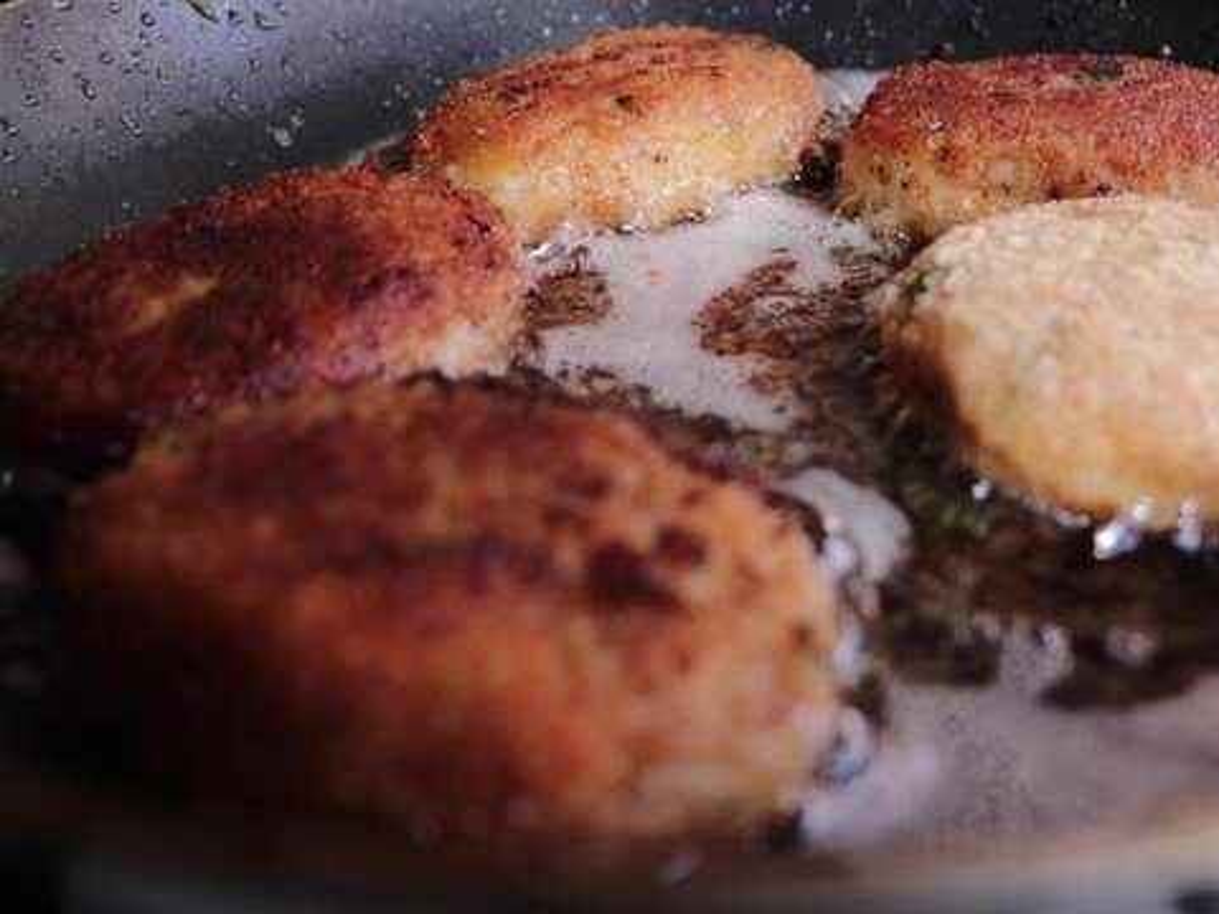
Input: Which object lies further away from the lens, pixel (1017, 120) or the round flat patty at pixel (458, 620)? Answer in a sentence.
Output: Comparing the round flat patty at pixel (458, 620) and pixel (1017, 120), the more distant object is pixel (1017, 120).
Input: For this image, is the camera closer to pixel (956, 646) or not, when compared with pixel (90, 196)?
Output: yep
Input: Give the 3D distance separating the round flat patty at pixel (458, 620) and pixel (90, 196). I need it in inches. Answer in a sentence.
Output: The actual distance between the round flat patty at pixel (458, 620) and pixel (90, 196) is close to 5.6 inches.
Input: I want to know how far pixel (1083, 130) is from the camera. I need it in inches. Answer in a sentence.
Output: From where the picture was taken, pixel (1083, 130) is about 14.4 inches away.
